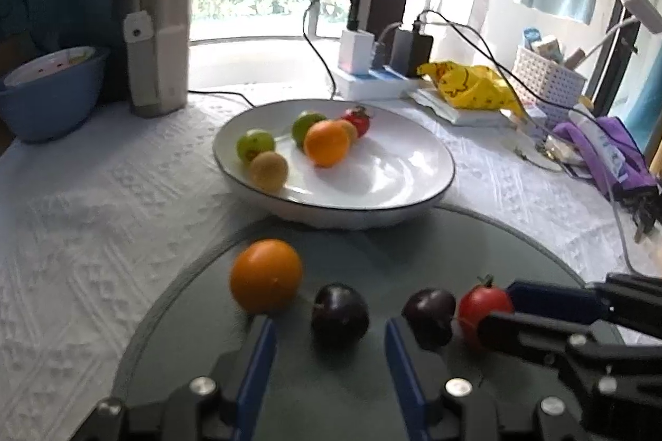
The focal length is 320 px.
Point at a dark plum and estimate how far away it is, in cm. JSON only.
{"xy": [340, 312], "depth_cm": 13.7}
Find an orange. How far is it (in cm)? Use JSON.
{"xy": [266, 275], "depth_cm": 13.8}
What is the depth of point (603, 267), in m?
0.211
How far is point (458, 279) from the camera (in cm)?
18.5
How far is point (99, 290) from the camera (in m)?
0.150
